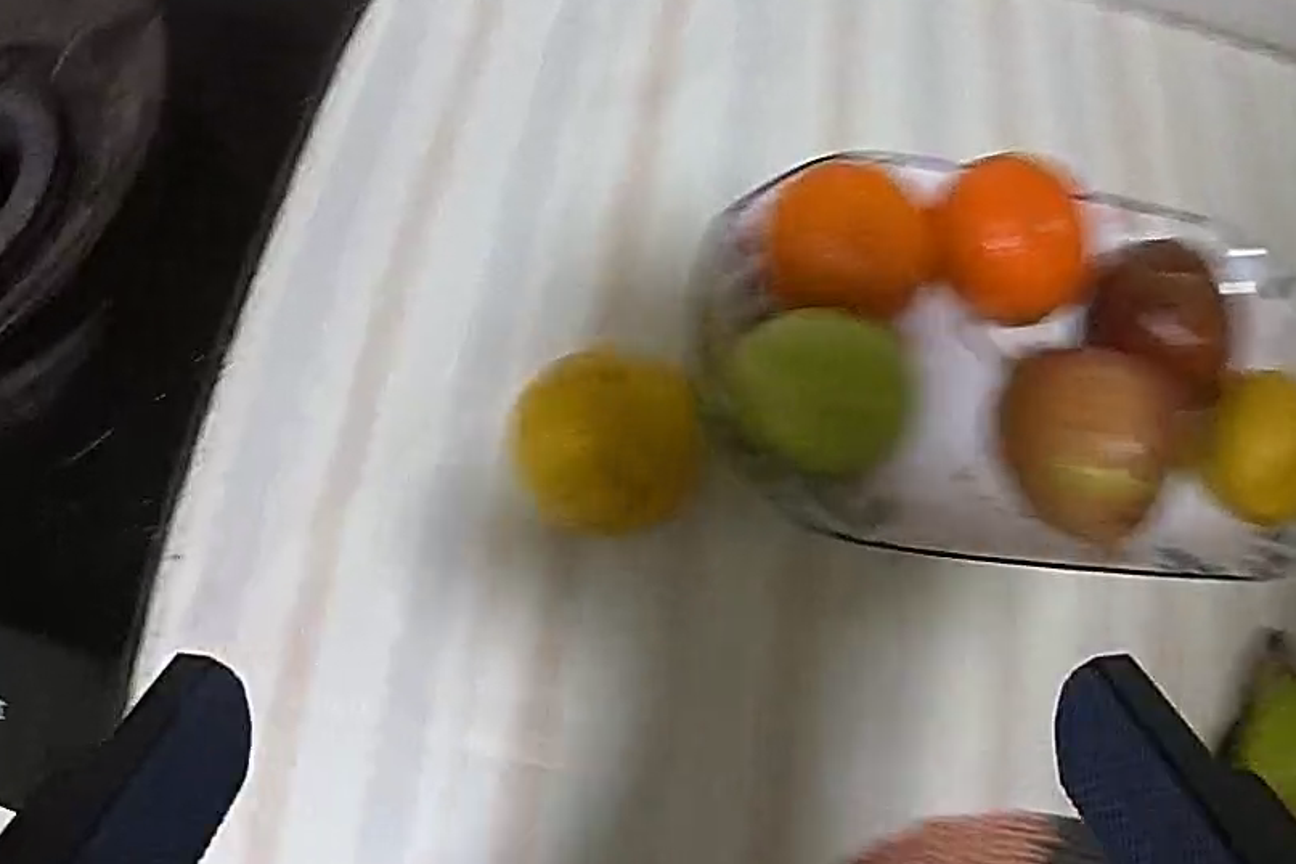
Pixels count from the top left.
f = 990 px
Q: What does the green fruit at (815, 387) measure across? Use millimetres. Digits only.
A: 58
Q: dist the brown fruit at (1083, 416) to the green fruit at (815, 387)? Use millimetres. Digits only.
A: 88
